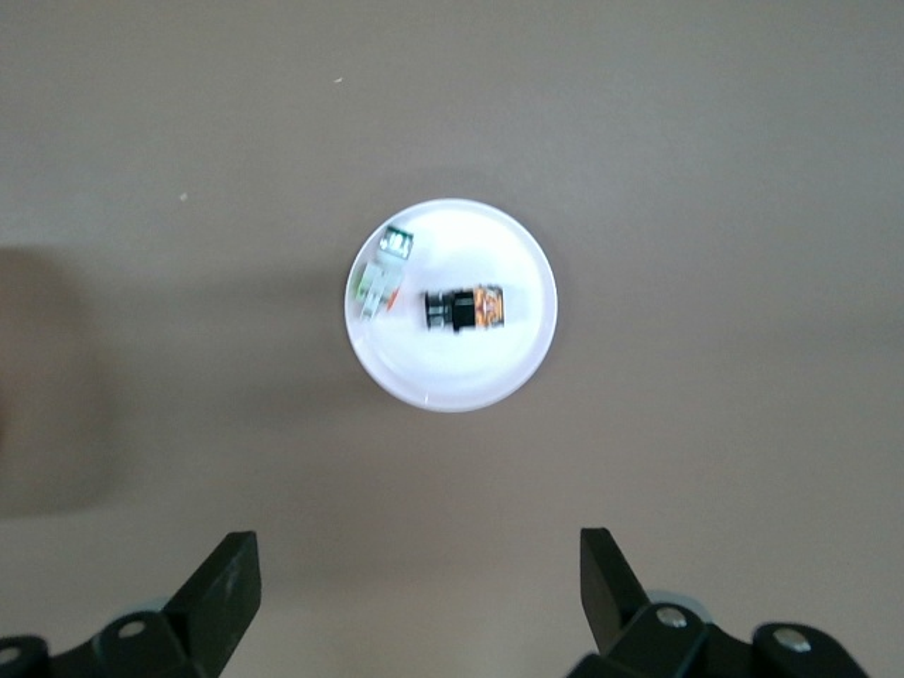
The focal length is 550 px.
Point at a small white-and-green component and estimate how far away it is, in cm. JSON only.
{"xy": [379, 283], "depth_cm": 45.5}
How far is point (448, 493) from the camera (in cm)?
53.4
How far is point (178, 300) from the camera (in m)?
0.49
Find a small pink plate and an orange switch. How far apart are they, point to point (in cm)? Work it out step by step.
Small pink plate: pixel (452, 379), depth ≈ 50.6 cm
Orange switch: pixel (466, 307), depth ≈ 47.0 cm
Gap in the image plane ≈ 6.5 cm
Depth gap = 50.6 - 47.0 = 3.6 cm
Total distance = sqrt(gap in the image plane^2 + depth gap^2) = sqrt(6.5^2 + 3.6^2) = 7.4 cm
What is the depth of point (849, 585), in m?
0.56
